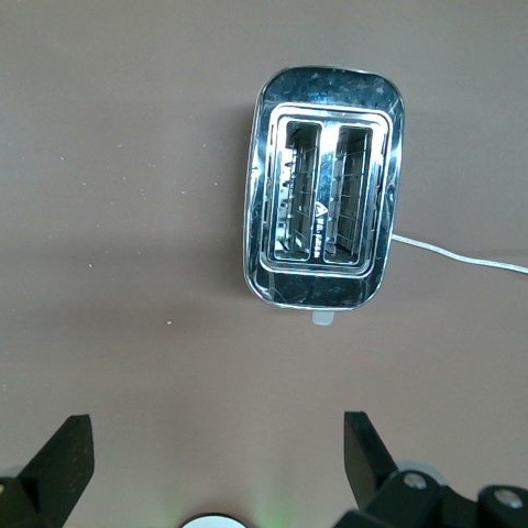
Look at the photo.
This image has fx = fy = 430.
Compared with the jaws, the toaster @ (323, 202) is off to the right.
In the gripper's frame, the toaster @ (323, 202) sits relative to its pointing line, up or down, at 9.2 centimeters up.
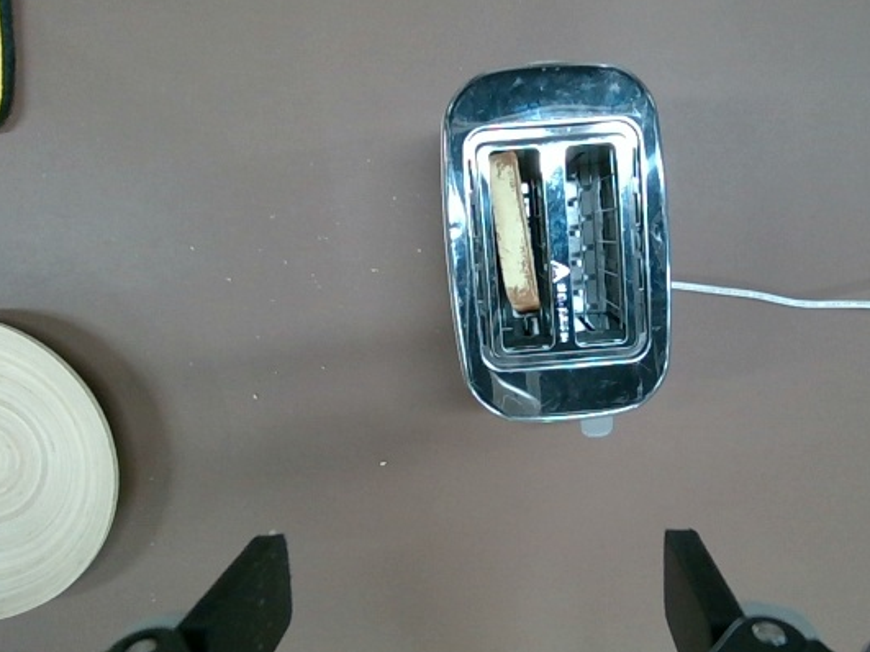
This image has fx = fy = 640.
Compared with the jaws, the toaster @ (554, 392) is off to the right.
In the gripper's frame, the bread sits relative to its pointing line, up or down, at 8.5 centimeters up.
